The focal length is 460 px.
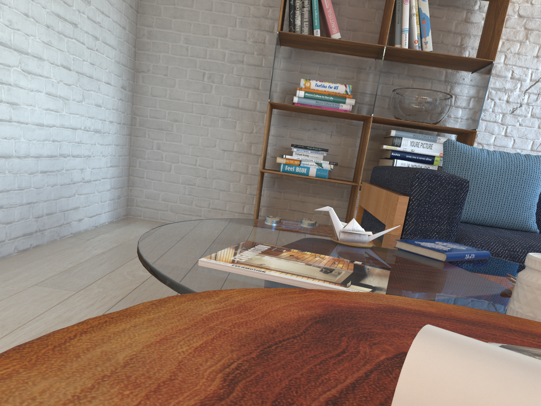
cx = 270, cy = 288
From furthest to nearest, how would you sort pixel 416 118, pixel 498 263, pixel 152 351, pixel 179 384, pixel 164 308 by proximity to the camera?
pixel 416 118 → pixel 498 263 → pixel 164 308 → pixel 152 351 → pixel 179 384

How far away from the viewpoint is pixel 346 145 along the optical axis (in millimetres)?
3335

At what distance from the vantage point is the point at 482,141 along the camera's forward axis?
3.27 m

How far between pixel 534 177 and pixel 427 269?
5.19 ft

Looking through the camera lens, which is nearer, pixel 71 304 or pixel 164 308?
pixel 164 308

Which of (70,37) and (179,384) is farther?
(70,37)

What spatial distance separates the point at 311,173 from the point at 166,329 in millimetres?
2780

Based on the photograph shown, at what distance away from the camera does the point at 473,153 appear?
2246 millimetres

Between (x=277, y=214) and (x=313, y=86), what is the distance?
950mm

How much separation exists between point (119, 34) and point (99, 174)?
2.94 ft

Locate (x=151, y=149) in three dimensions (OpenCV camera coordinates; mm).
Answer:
(-886, -1038, 3427)

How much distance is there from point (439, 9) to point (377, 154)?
39.0 inches

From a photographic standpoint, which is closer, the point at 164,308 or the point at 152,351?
the point at 152,351

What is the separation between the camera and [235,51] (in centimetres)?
321

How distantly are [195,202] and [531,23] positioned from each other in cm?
260

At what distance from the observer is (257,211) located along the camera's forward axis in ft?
10.7

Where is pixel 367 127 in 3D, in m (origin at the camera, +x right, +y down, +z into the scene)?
(0.62, -1.03, 2.94)

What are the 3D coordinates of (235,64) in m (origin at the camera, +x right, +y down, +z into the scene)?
(-0.25, -1.58, 3.23)

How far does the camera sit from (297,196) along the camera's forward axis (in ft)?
11.3

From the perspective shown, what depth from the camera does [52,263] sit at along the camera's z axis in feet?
6.92

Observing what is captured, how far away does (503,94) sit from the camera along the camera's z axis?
3181 mm

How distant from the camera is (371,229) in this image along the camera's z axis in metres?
2.23

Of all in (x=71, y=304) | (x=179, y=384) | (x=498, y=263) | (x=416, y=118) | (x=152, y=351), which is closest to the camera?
(x=179, y=384)
